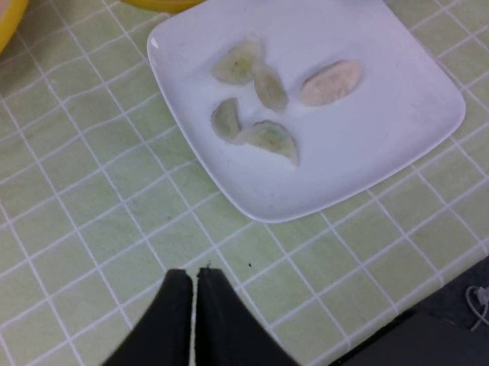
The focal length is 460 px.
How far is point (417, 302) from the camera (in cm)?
37.9
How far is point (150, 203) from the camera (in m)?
0.416
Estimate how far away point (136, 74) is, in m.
0.462
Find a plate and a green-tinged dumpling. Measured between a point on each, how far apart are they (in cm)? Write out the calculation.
Plate: at (363, 135), depth ~ 42.5 cm
Green-tinged dumpling: at (266, 136), depth ~ 41.2 cm
Difference in the image plane ~ 9.2 cm
Depth difference = 42.5 - 41.2 = 1.3 cm
Total distance = sqrt(difference in the image plane**2 + depth difference**2) = sqrt(9.2**2 + 1.3**2) = 9.3 cm
